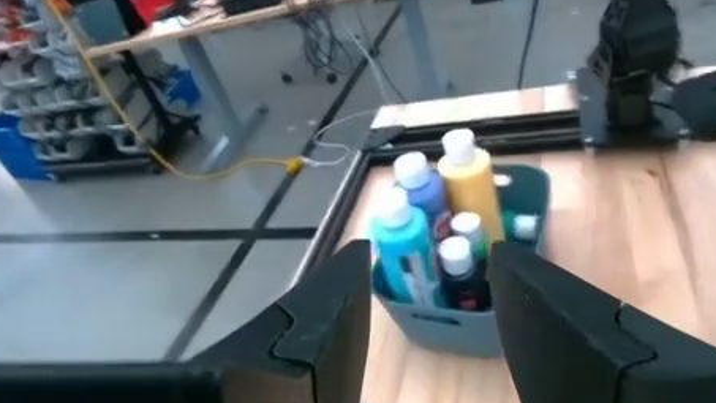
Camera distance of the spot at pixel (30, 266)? The depth is 2.598 meters.
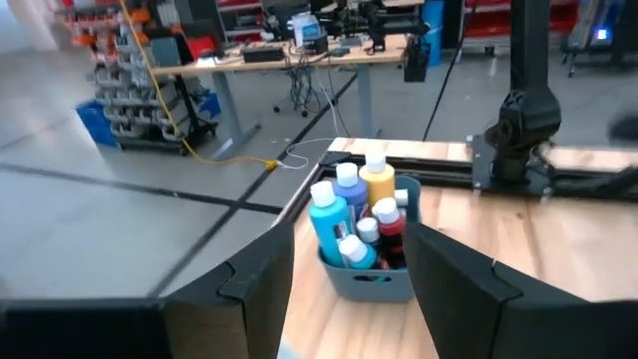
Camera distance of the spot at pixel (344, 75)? The depth is 4.102 meters.
